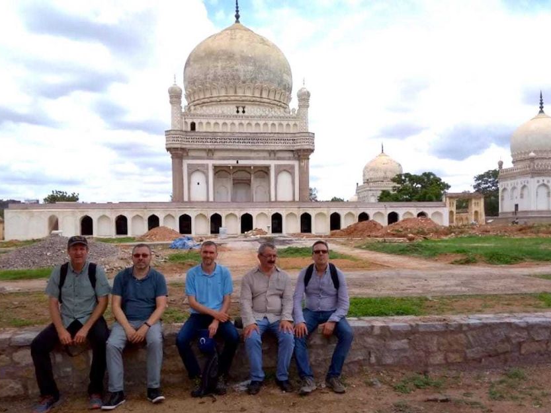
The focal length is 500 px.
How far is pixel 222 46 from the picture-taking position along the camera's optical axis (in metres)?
42.2

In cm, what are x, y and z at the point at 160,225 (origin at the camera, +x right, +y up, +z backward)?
(-849, -137, -3681)

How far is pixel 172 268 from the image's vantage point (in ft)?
45.0

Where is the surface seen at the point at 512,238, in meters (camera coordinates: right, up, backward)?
(11.93, -1.63, -24.96)

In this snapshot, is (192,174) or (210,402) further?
(192,174)

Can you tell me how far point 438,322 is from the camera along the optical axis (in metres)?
5.29

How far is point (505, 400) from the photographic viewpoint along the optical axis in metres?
4.41

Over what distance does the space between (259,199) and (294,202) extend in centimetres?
473

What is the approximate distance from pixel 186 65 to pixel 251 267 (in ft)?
114

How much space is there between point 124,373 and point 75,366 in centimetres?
46

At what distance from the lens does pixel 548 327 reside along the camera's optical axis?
17.7 feet

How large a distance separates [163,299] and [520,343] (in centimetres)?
382

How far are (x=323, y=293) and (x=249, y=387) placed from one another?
120cm

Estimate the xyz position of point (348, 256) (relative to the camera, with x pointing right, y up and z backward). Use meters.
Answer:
(2.45, -1.67, -16.74)

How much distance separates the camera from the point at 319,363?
5113 millimetres

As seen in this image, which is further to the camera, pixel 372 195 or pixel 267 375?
pixel 372 195

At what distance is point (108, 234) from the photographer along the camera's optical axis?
120 feet

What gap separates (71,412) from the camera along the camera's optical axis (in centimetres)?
439

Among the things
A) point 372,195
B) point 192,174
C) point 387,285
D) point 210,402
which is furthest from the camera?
point 372,195

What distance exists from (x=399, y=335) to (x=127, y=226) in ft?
111

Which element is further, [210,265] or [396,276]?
[396,276]

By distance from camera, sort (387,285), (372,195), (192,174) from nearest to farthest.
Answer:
(387,285) → (192,174) → (372,195)

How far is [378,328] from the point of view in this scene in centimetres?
518
